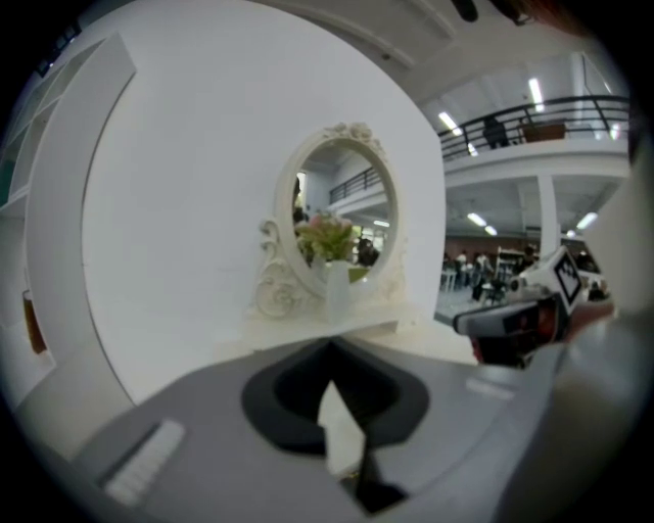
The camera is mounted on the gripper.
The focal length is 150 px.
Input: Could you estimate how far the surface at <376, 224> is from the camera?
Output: approx. 25.0 inches
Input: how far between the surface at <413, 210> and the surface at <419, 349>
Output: approx. 24.8 inches
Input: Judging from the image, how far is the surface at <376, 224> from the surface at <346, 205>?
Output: approx. 6.5 inches
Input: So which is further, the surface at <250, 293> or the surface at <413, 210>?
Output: the surface at <413, 210>
